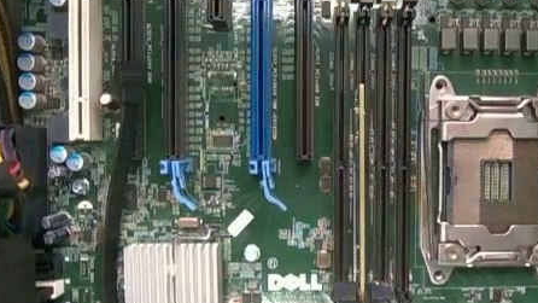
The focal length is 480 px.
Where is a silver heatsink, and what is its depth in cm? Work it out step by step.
Position in the image: (171, 279)
Endpoints: (124, 290), (221, 286)
Span in pixels = sqrt((221 - 124)**2 + (290 - 286)**2) = 97 px
Actual span ~ 4.6 cm
Depth = focal length * actual span / span in pixels = 480 * 4.6 / 97 = 22.8 cm
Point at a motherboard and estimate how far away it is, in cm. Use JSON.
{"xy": [389, 95], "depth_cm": 23.2}
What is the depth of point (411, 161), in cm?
23.4
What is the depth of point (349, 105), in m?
0.23
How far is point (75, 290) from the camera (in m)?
0.23
